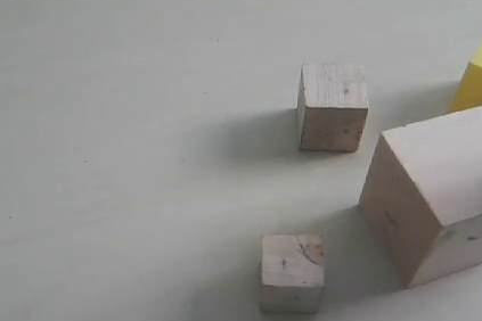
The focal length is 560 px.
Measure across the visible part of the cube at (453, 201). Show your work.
True size ≈ 10.8 cm
Endpoints: (425, 121), (475, 264)
Size in the image = √((475 - 425)² + (264 - 121)²) = 151 px
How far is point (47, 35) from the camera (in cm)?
51.9
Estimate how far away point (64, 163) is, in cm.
44.0
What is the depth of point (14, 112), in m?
0.467
